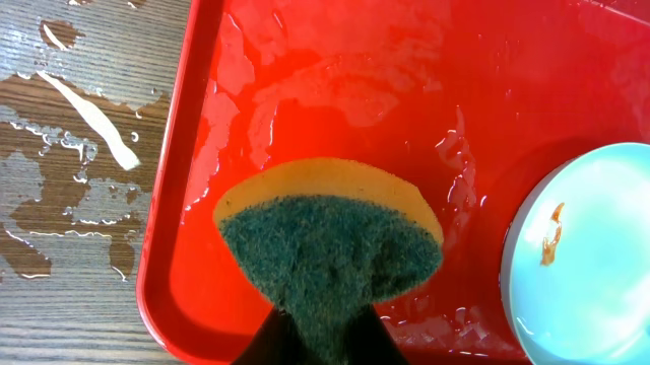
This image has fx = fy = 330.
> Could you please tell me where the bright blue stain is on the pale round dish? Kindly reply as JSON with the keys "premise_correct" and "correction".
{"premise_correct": false, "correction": "The stain on the pale round dish is brown, not bright blue."}
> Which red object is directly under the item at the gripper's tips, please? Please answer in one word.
Tray
> Please determine how far apart the yellow-and-green sponge at [330, 243] and the plate at [588, 265] are.
approximately 27.3cm
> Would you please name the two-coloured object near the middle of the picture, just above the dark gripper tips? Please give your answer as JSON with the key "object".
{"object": "sponge"}
